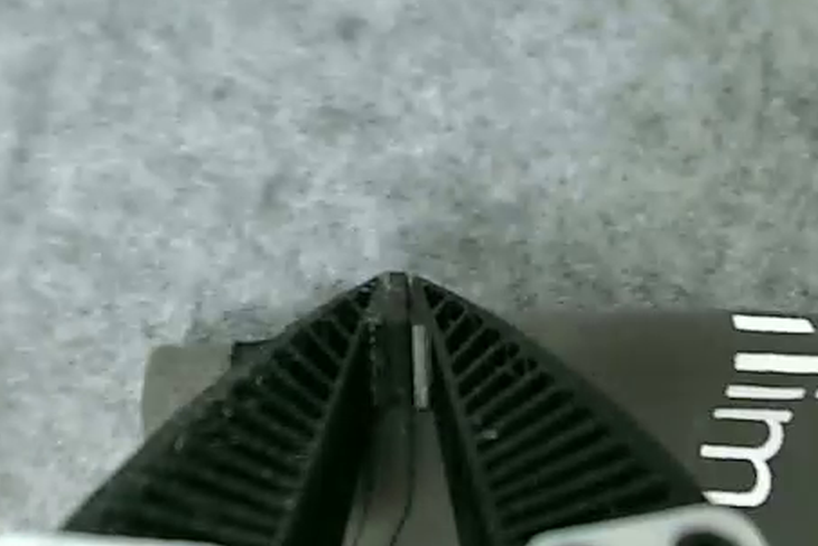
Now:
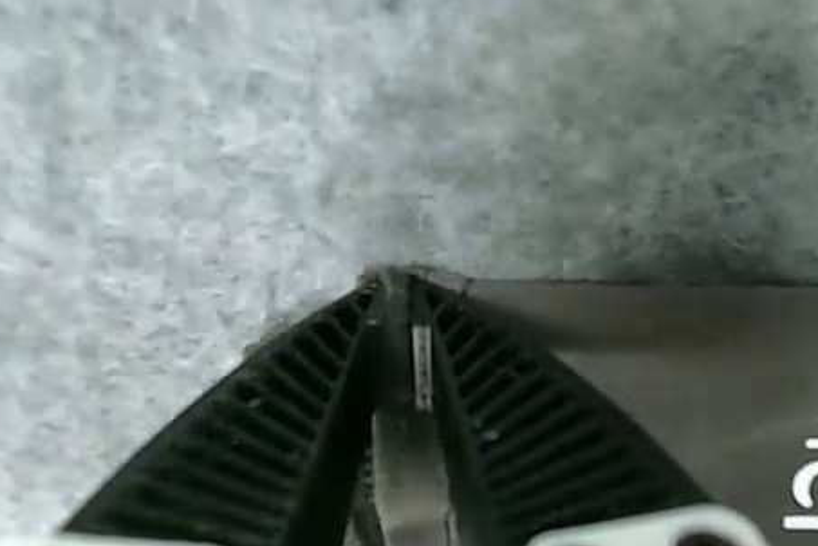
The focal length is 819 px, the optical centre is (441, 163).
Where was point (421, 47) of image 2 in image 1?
[365, 71]
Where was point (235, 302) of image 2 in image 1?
[160, 312]
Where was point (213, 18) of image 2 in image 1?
[198, 29]
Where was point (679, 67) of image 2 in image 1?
[568, 108]
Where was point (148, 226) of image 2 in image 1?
[95, 221]
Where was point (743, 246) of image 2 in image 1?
[626, 282]
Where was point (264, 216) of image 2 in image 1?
[205, 220]
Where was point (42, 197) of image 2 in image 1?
[1, 183]
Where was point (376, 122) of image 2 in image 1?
[319, 133]
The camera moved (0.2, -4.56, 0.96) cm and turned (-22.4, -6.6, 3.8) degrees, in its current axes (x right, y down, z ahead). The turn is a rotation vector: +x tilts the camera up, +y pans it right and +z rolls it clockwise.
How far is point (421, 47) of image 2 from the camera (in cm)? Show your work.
In image 1: (365, 71)
Lens distortion: small
Without the rotation = (365, 71) rotated by (22.4, 6.6, -3.8) degrees = (439, -283)
Disparity in y = -283 - 47 = -330 px
Pixels from centre = -283 - 163 = -446 px
Depth = (focal length · move down - pixels from centre · move ahead) / disparity = (819 · (-4.56) - (-446) · 0.96) / (-330) = (-3734.64 - (-428.16)) / (-330) = -3306.48 / (-330) = 10.0 cm
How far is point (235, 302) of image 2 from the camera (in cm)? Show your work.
In image 1: (160, 312)
Lens distortion: small
Without the rotation = (160, 312) rotated by (22.4, 6.6, -3.8) degrees = (262, 3)
Disparity in y = 3 - 302 = -299 px
Pixels from centre = 3 - 163 = -160 px
Depth = (focal length · move down - pixels from centre · move ahead) / disparity = (819 · (-4.56) - (-160) · 0.96) / (-299) = (-3734.64 - (-153.6)) / (-299) = -3581.04 / (-299) = 12.0 cm
